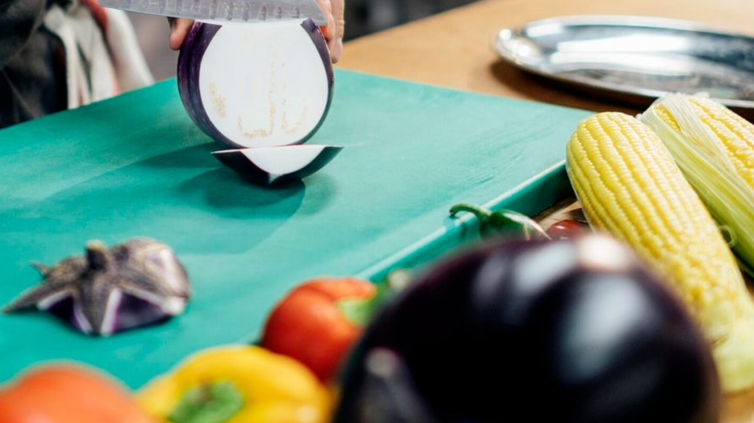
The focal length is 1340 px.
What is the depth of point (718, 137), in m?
0.721
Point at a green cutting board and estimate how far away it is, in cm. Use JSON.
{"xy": [108, 188], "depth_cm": 78.8}
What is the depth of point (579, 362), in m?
0.454
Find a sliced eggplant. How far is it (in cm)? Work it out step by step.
Location: (256, 81)
Edges: (179, 76), (334, 88)
Apparent size = sqrt((334 - 179)**2 + (88 - 76)**2) = 155 px
Actual size ~ 9.7 cm
Distance = focal length * actual size / apparent size = 1340 * 9.7 / 155 = 83.9 cm
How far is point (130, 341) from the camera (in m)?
0.609
